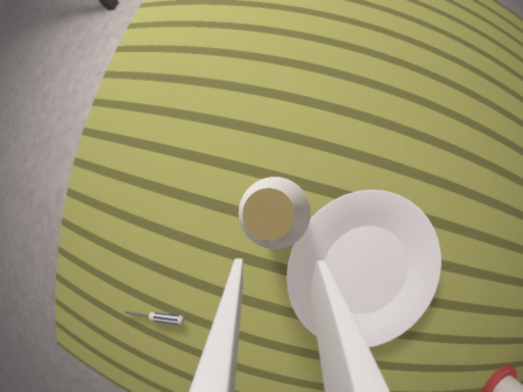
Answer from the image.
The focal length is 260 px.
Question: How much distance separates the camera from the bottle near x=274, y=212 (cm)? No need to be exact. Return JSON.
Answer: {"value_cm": 15}

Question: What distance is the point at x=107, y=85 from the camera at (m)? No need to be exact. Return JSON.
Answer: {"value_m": 0.37}

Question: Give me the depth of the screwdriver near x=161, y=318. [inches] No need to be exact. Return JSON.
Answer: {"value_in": 12}

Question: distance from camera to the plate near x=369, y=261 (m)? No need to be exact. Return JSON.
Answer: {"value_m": 0.30}

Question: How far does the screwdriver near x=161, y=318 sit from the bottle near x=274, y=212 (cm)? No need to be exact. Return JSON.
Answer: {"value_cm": 28}

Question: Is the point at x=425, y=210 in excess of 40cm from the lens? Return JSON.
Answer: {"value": false}

